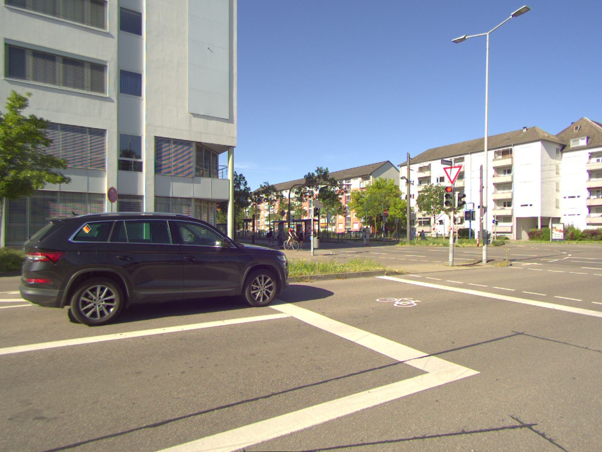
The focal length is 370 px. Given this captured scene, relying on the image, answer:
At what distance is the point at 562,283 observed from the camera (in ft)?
34.2

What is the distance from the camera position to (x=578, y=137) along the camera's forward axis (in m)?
61.2

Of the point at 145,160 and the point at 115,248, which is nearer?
the point at 115,248

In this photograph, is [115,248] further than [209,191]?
No

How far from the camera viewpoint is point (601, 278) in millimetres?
11353

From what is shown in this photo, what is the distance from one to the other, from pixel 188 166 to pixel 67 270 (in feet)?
81.4

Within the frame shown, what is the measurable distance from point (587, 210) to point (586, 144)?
32.4 ft

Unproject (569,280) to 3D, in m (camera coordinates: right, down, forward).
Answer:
(7.65, 1.50, 11.02)

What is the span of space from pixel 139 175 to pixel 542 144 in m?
61.7

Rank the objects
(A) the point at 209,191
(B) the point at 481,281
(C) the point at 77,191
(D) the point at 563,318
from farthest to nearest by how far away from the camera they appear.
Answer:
(A) the point at 209,191
(C) the point at 77,191
(B) the point at 481,281
(D) the point at 563,318

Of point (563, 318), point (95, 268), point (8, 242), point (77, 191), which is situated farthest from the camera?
point (77, 191)

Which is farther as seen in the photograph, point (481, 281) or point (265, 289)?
point (481, 281)

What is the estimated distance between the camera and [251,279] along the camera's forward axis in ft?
22.3

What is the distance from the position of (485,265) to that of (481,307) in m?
8.75

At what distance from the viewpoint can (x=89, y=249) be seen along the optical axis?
5.34 meters

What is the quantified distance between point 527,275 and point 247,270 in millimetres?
9587

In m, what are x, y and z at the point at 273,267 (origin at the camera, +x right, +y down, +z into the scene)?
(-0.55, 0.78, 7.21)

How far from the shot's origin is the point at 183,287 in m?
6.03

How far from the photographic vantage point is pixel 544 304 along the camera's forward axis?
768 cm

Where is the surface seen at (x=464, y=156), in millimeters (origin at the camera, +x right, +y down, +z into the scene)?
(29537, -12115, 68836)

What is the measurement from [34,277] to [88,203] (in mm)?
17777

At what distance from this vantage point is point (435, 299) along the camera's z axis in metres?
7.81

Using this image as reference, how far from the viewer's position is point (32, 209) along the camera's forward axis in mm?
19653
